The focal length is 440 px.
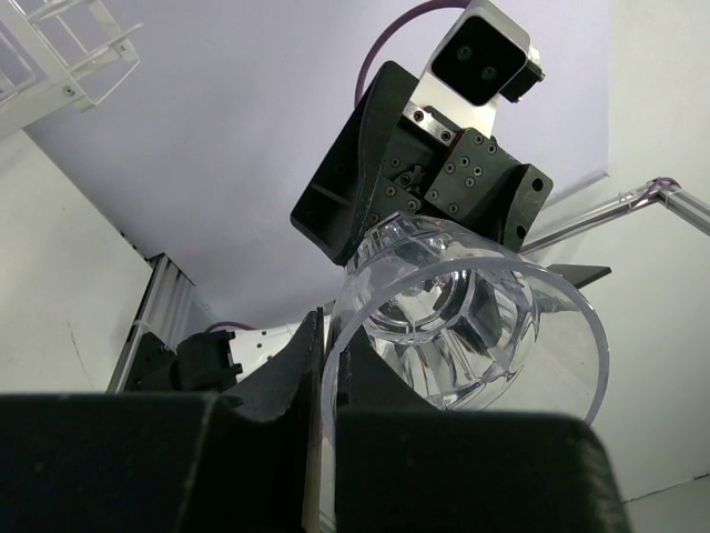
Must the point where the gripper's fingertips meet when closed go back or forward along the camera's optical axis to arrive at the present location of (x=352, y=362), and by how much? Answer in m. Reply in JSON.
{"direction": "back", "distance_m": 0.053}

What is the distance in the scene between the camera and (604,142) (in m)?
0.851

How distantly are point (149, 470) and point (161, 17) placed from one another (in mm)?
687

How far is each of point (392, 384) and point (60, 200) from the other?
2.229ft

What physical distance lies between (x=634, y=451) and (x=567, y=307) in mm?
2113

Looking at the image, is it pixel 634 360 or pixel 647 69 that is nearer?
pixel 647 69

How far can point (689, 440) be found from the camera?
1835 mm

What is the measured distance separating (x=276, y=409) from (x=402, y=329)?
0.434 feet

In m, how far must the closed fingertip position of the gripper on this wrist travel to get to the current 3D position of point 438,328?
0.062

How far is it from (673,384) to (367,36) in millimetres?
1604

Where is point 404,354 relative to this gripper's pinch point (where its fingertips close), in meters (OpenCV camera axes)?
(0.028, 0.020, 0.041)

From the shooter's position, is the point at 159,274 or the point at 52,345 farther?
the point at 159,274

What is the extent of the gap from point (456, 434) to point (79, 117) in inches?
29.76

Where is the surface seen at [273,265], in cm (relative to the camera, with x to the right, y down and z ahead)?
(-15.7, -0.7, 85.5)

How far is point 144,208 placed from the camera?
73.0 cm

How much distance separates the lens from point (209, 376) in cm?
53.6

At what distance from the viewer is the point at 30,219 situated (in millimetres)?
543

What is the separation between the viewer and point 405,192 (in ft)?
0.799

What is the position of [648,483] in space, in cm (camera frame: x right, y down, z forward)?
(139.4, 101.1, 202.9)

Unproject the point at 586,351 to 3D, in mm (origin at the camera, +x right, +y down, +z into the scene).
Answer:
(71, 25, 132)

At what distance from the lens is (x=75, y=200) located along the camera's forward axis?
0.638 m

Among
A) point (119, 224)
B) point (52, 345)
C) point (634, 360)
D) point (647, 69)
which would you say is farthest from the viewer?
point (634, 360)

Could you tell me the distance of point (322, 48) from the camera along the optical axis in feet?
2.077

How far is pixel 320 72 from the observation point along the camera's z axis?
0.653 m

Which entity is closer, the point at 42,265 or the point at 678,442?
the point at 42,265

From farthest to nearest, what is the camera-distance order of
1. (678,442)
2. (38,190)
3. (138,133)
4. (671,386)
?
(678,442), (671,386), (138,133), (38,190)

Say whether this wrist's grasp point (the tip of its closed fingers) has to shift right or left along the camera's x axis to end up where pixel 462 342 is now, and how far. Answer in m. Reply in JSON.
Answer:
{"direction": "right", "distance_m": 0.052}
